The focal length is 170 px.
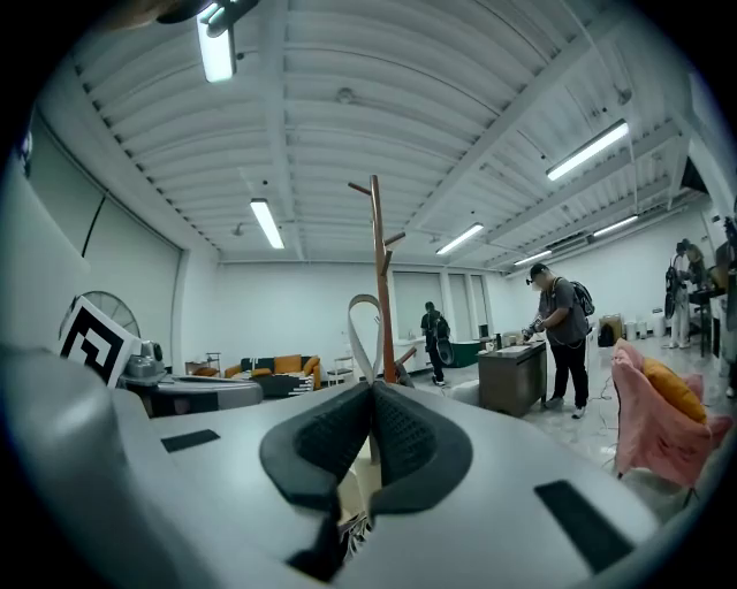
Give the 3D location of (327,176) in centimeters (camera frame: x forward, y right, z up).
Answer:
(228.5, -64.9, 179.7)

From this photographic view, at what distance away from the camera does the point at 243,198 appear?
2376 mm

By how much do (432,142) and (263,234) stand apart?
3758mm

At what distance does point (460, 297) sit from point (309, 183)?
229.13 inches

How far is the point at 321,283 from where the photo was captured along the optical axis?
185.54 inches

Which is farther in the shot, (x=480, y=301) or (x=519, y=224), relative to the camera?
(x=480, y=301)

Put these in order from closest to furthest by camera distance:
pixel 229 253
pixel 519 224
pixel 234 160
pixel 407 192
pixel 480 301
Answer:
pixel 234 160 → pixel 407 192 → pixel 519 224 → pixel 229 253 → pixel 480 301

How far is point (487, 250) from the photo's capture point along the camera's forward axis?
4.948 m

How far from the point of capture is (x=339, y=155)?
1.943 m

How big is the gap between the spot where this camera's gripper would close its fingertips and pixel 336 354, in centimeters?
464.9

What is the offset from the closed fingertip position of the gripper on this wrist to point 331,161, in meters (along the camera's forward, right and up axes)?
(1.919, -0.541, 1.906)

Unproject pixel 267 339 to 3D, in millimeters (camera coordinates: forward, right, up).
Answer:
(4064, -2666, -1142)

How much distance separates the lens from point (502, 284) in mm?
5927

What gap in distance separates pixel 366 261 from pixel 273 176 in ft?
10.945

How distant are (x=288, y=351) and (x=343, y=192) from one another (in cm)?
387.9

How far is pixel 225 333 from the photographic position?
148.30 inches

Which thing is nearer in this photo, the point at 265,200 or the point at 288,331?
the point at 265,200

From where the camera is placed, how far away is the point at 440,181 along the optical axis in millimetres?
2450

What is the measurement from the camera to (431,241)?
4293 mm

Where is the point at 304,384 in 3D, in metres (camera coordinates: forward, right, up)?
(3.352, -1.410, -1.896)

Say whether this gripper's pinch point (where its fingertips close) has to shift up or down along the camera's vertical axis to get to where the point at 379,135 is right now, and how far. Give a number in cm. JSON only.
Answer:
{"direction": "up", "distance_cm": 201.0}

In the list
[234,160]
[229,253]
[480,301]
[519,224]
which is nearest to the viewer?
[234,160]

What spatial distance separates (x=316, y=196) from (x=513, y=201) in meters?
3.912

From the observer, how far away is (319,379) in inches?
145.44

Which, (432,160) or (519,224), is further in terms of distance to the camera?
(519,224)

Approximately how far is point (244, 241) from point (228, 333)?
7.951 feet

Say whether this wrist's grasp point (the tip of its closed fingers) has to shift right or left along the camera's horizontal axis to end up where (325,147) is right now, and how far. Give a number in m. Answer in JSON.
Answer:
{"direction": "left", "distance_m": 0.573}
